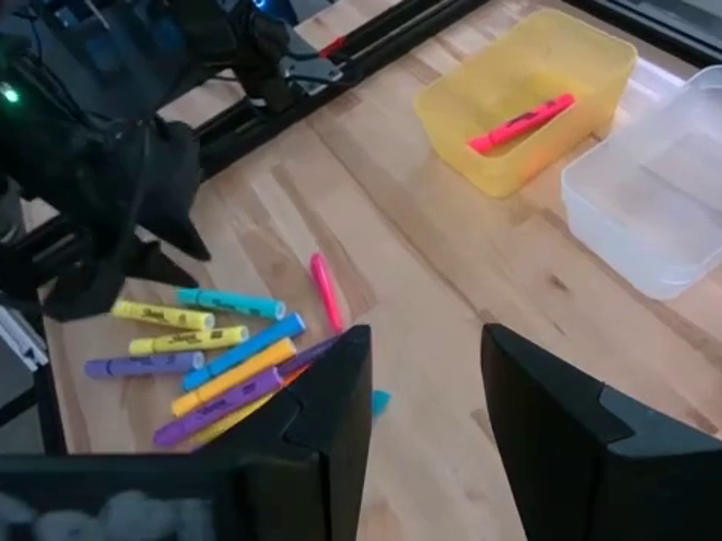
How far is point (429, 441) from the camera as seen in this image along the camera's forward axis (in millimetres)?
376

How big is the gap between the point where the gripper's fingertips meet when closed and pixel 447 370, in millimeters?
303

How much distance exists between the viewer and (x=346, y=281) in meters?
0.473

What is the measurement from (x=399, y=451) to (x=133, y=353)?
10.88 inches

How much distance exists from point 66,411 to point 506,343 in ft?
1.691

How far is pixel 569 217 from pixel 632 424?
38.7 cm

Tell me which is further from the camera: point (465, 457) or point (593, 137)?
point (593, 137)

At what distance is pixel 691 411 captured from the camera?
332mm

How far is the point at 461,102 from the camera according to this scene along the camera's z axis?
516mm

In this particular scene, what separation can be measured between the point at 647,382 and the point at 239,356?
1.094 ft

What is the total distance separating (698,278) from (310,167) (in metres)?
0.399

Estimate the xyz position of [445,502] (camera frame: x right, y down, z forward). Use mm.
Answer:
(61, 167, 350)

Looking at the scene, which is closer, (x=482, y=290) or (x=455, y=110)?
(x=482, y=290)

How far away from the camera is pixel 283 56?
2.032ft

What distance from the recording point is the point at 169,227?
408 millimetres

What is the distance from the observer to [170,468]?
0.037 meters

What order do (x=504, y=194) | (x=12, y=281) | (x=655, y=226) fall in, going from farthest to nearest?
(x=12, y=281)
(x=504, y=194)
(x=655, y=226)

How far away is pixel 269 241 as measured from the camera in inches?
20.75

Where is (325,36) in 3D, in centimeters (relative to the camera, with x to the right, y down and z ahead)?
(-4.9, -33.1, 69.5)

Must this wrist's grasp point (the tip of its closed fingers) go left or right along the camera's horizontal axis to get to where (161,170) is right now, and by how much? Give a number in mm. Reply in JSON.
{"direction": "left", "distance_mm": 153}

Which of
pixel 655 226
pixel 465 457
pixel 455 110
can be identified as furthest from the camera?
pixel 455 110

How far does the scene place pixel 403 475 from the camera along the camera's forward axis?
1.209 feet

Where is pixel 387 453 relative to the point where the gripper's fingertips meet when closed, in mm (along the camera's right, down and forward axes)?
(4, 124, 272)

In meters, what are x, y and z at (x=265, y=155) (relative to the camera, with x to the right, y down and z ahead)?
(-0.115, -0.139, 0.600)

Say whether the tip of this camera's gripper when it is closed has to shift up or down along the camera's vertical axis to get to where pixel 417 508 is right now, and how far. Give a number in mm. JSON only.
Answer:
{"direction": "down", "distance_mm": 155}

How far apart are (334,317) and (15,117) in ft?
0.887

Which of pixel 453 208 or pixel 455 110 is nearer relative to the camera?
pixel 453 208
